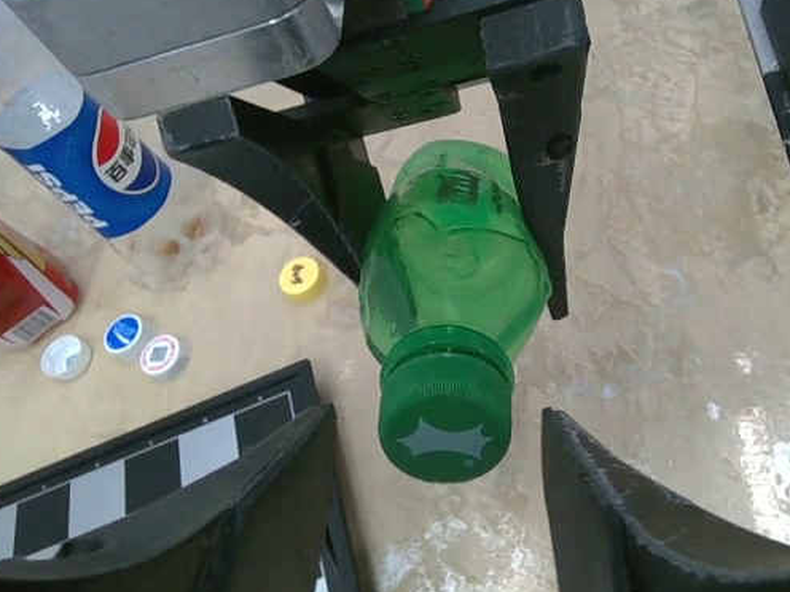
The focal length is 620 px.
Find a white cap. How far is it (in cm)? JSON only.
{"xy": [66, 358], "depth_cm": 42.4}
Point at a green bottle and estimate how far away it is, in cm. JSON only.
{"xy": [454, 279], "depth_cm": 16.3}
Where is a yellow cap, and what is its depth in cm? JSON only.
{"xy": [303, 279], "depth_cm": 40.5}
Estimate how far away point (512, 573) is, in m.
0.303
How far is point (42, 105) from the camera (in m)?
0.316
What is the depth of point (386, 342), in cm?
16.5
